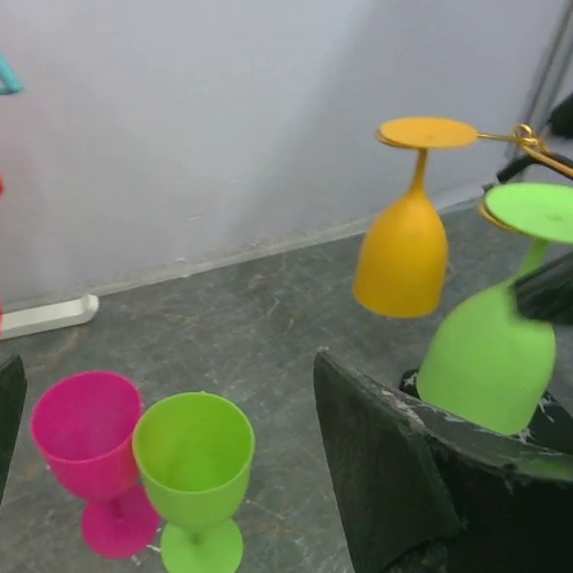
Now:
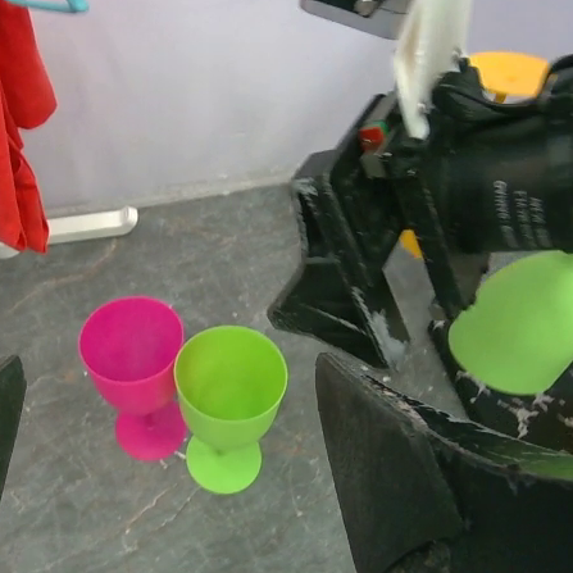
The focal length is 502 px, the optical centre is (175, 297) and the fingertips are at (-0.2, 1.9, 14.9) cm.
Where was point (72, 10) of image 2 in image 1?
[8, 92]
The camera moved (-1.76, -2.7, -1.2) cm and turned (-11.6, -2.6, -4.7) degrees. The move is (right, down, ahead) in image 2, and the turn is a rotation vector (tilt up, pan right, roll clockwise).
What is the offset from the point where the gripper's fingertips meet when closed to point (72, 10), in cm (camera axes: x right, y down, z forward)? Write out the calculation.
In image 1: (8, 92)
Lens distortion: small
With the camera's turn undone = (8, 92) rotated by (11.6, 2.6, 4.7) degrees = (39, -49)
Disparity in y = -49 - 10 = -59 px
Pixels from centre = -49 - 297 = -346 px
Depth = (focal length × move down - pixels from centre × move ahead) / disparity = (502 × (-2.7) - (-346) × (-1.2)) / (-59) = (-1355.4 - 415.2) / (-59) = -1770.6 / (-59) = 30.0 cm
Right of the camera ≈ -6.3 cm
Down from the camera ≈ -17.4 cm
Offset = (right, down, depth) - fingertips = (-6.3, -17.4, 30.0) - (-0.2, 1.9, 14.9) = (-6.1, -19.3, 15.1) cm
If I closed now, would that point be between the fingertips? no
